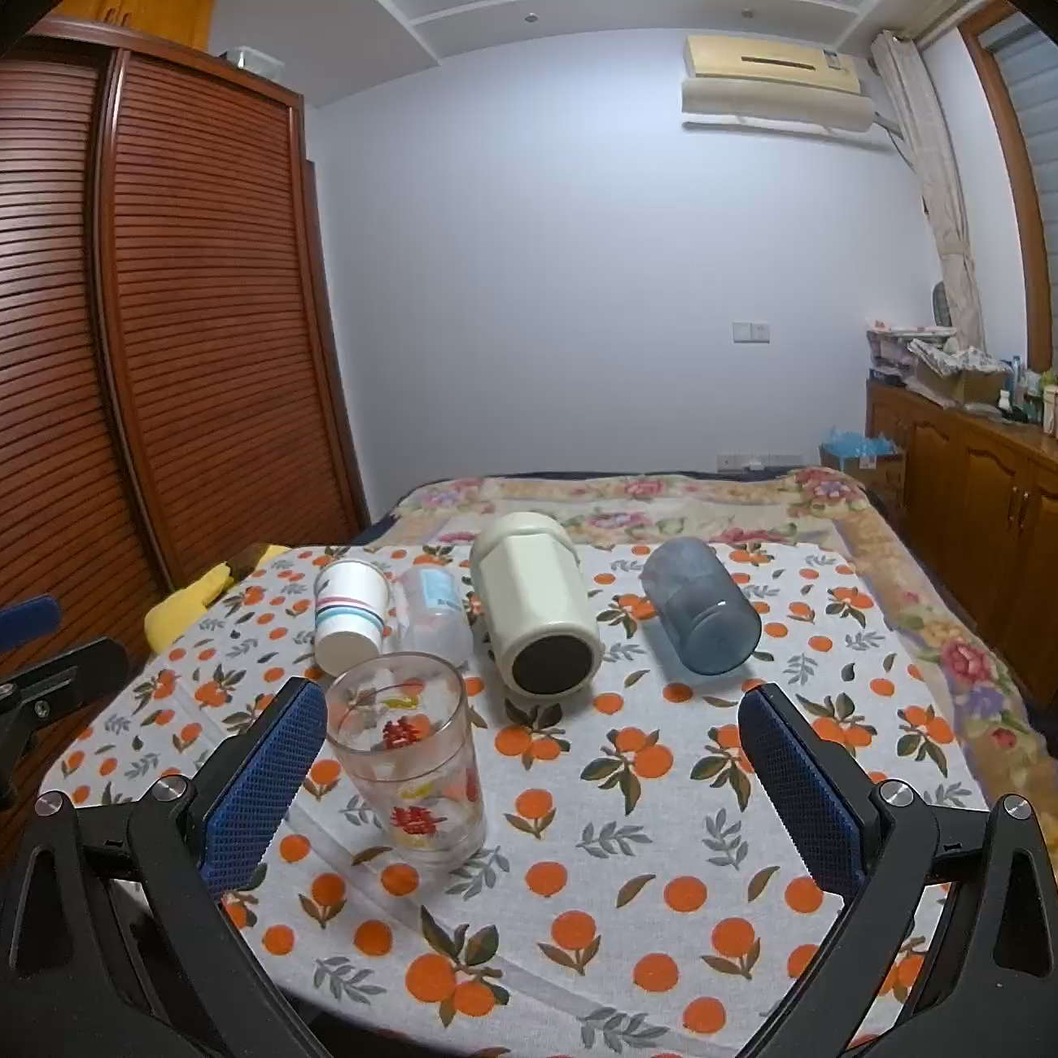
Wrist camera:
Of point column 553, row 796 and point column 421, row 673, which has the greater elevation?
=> Point column 421, row 673.
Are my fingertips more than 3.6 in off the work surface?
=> Yes.
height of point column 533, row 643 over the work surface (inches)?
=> 2.2 in.
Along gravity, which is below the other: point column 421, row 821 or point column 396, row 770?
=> Point column 421, row 821.
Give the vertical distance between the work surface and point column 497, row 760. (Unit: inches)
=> 0.0 in.
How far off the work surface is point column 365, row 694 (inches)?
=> 3.5 in.
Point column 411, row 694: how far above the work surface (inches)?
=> 3.3 in.
